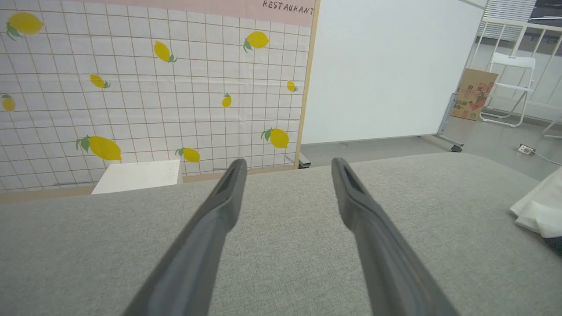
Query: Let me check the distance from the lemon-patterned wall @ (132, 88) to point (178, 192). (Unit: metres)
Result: Approximately 0.52 m.
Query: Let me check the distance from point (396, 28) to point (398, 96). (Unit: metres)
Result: Approximately 0.36 m.
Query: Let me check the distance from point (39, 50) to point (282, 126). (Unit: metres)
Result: Approximately 0.74 m.
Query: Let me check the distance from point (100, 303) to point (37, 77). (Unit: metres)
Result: Approximately 0.72 m.
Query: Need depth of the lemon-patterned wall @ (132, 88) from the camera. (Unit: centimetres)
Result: 64 cm from the camera.
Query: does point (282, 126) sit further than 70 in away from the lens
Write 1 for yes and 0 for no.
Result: 0
